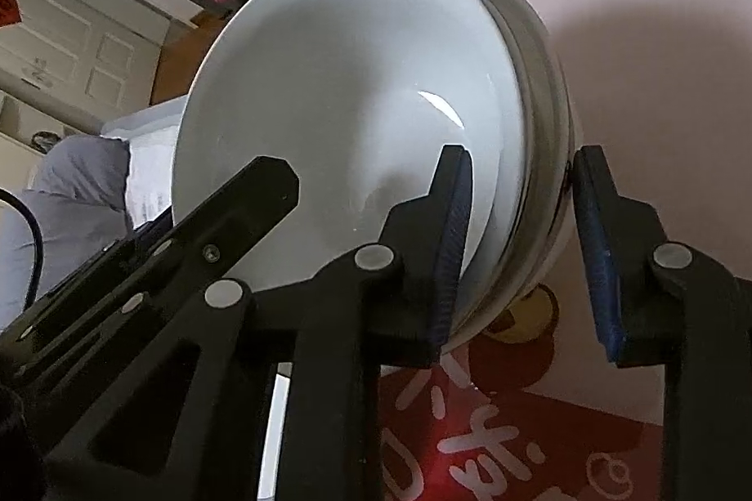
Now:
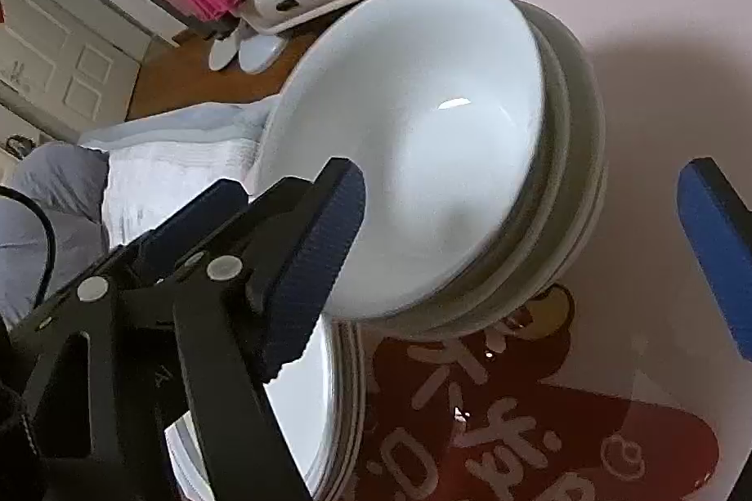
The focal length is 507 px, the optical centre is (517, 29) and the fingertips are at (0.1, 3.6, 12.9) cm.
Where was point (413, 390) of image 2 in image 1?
[397, 390]
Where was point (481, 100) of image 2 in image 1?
[434, 83]
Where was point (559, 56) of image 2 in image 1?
[513, 29]
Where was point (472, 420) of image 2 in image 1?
[454, 425]
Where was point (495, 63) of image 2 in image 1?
[444, 40]
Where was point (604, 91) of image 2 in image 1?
[595, 65]
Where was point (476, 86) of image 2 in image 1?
[426, 66]
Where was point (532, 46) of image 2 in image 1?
[485, 19]
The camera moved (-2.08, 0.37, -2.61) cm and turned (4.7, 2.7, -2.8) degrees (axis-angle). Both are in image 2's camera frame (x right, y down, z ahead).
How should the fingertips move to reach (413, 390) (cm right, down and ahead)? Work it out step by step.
Match in image 1: (397, 390)
Lens distortion: too large to triangulate
Depth ~ 18.8 cm
Right of the camera ~ -4.9 cm
Down from the camera ~ 16.8 cm
Offset = (right, down, depth) - fingertips = (-4.9, 16.8, 18.8) - (0.1, 3.6, 12.9) = (-5.0, 13.2, 5.9) cm
Between the fingers? no
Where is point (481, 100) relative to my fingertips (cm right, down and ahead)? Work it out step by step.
Match in image 1: (434, 83)
Lens distortion: small
With the camera's turn undone = (434, 83) rotated by (-4.7, -2.7, 2.8) degrees = (404, 121)
Parallax in x = 404 - 481 = -77 px
Pixels from centre = 404 - 517 = -113 px
Depth = (focal length * move right - pixels from centre * move ahead) / parallax = (507 * (-2.08) - (-113) * (-2.61)) / (-77) = (-1054.56 - 294.93) / (-77) = -1349.49 / (-77) = 17.5 cm
Right of the camera = (x - centre x) * depth / focal length = (481 - 517) * 17.5 / 507 = -1.2 cm
Down from the camera = (y - centre y) * depth / focal length = (100 - 29) * 17.5 / 507 = 2.5 cm
Offset = (right, down, depth) - fingertips = (-1.2, 2.5, 17.5) - (0.1, 3.6, 12.9) = (-1.3, -1.1, 4.6) cm
Between the fingers? no
